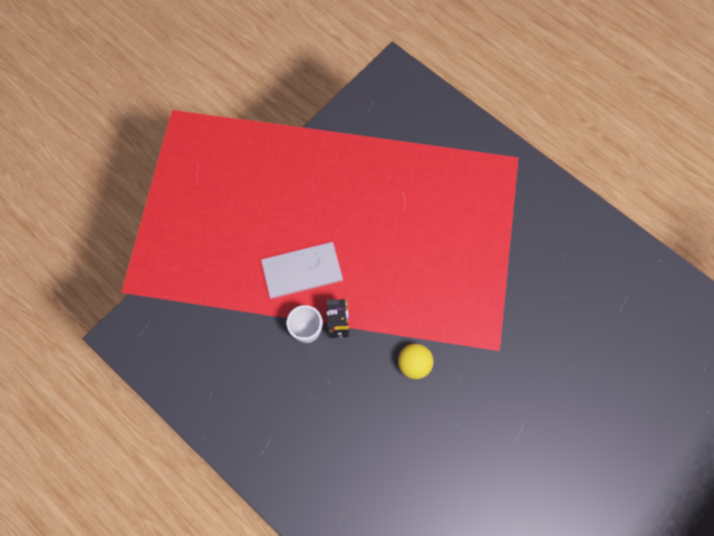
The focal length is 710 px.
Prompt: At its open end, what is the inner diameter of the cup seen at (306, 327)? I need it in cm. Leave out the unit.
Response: 5.1

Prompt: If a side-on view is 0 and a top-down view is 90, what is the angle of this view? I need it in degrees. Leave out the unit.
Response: 71

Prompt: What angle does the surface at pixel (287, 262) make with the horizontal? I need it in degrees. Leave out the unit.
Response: 0

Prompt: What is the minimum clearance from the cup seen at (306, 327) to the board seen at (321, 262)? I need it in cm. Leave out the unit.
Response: 5.4

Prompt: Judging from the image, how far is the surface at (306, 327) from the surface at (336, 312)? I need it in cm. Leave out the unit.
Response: 9.0

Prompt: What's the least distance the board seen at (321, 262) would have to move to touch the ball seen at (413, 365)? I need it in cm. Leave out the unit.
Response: 16.2

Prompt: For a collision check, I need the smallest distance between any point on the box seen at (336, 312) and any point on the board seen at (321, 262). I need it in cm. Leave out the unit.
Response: 4.8

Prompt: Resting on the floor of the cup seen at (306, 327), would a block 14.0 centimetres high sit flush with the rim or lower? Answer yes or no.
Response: no

